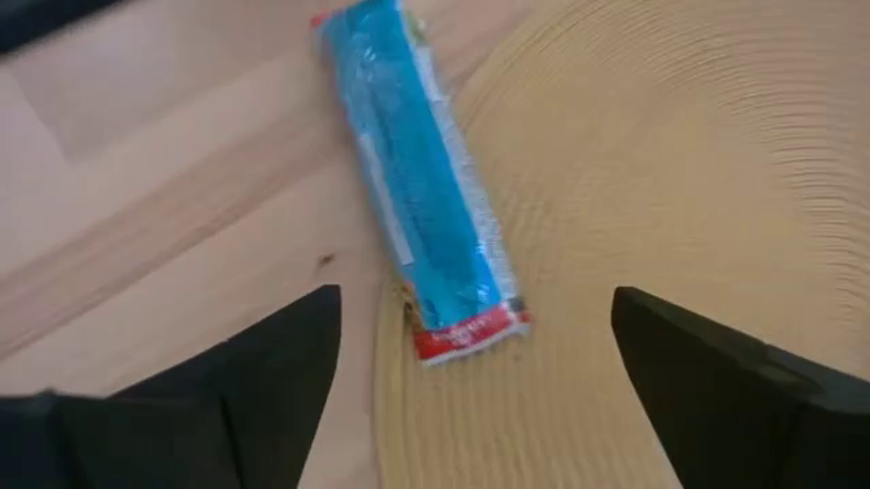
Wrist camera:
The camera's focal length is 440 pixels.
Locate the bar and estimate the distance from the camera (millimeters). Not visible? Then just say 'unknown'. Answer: (423, 258), 145 mm
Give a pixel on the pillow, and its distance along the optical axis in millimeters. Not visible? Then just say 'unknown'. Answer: unknown
